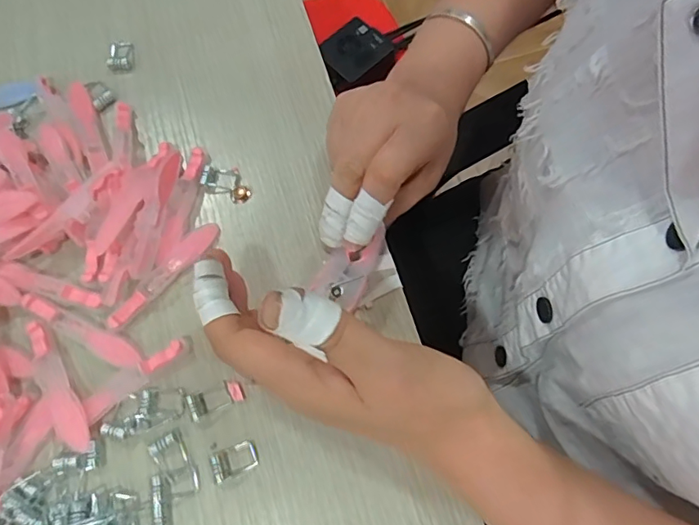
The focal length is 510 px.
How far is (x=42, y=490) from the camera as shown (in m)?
0.260

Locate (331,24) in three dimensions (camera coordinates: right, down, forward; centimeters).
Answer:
(-2.6, -34.7, 72.3)

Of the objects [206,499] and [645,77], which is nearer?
[645,77]

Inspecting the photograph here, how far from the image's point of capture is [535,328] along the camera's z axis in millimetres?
284

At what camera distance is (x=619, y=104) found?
0.709 ft

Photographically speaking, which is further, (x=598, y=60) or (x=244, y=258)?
(x=244, y=258)

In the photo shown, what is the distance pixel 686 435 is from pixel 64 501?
28.3 cm

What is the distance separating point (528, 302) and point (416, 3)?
126.7 cm

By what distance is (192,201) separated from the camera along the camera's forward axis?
304 millimetres

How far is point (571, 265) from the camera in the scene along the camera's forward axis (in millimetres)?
245

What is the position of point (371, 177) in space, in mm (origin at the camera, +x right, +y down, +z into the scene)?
(11, -41, 243)

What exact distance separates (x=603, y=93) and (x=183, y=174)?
23.0cm

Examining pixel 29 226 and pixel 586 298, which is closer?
pixel 586 298

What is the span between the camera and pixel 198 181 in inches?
11.99

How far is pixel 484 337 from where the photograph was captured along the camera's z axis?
0.378m

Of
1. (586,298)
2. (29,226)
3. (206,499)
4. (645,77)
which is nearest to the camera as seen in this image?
(645,77)

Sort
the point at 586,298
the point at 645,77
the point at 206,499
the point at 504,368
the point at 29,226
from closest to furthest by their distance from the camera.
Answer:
the point at 645,77 → the point at 586,298 → the point at 206,499 → the point at 29,226 → the point at 504,368

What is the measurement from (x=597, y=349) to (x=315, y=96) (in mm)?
221

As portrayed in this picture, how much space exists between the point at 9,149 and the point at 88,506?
0.209m

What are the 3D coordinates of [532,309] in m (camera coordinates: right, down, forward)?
(0.104, 0.026, 0.286)

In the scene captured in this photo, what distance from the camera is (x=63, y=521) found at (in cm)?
25.3

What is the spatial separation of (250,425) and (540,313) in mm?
167

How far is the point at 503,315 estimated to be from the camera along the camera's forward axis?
14.01 inches
